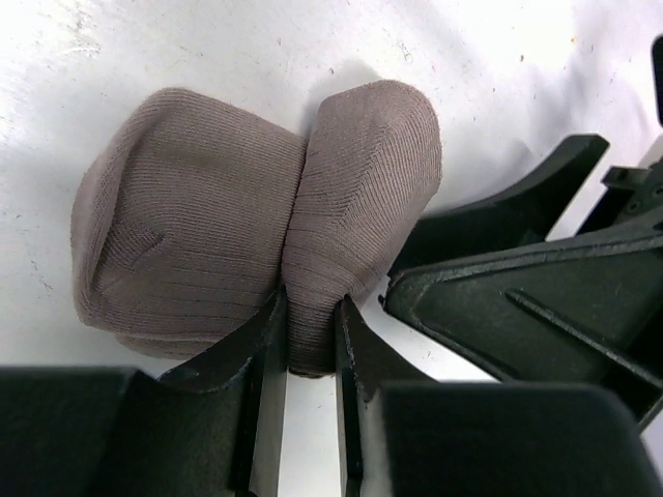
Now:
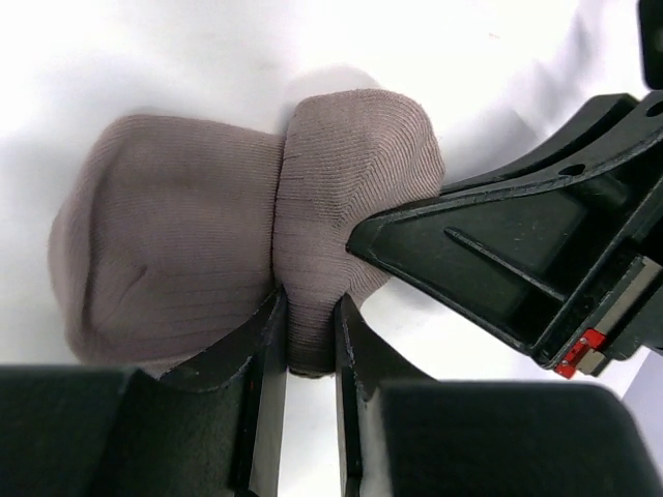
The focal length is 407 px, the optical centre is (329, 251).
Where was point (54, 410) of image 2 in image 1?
on the gripper
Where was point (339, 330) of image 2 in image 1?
on the gripper
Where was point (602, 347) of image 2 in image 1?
moved
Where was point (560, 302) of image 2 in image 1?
moved
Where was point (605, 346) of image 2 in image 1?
moved
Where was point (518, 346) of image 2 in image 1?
moved
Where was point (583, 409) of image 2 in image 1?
on the gripper
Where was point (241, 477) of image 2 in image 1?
on the gripper
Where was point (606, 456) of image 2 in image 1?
on the gripper
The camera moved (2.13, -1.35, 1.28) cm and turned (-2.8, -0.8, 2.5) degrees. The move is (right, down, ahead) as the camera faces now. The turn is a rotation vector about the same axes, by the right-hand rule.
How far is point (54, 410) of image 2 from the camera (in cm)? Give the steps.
Match in image 1: it moves with the camera, so can't triangulate
Estimated depth ≈ 3.2 cm
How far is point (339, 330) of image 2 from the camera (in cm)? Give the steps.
Match in image 1: it moves with the camera, so can't triangulate
Estimated depth ≈ 10.2 cm
